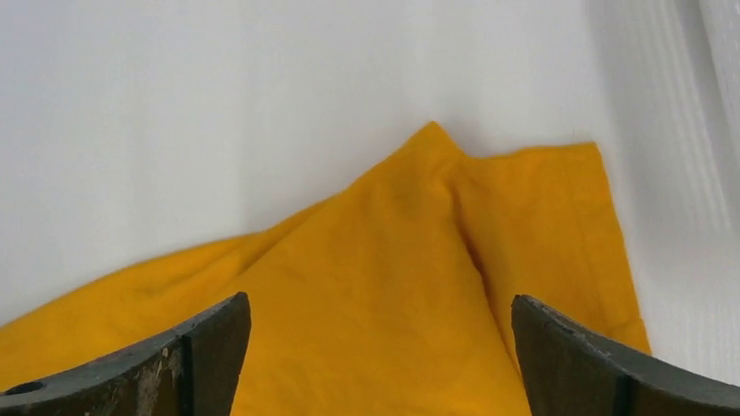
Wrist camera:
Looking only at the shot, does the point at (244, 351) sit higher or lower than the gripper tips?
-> lower
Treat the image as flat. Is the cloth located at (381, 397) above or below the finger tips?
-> below
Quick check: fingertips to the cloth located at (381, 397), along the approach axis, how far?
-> 0.018 m
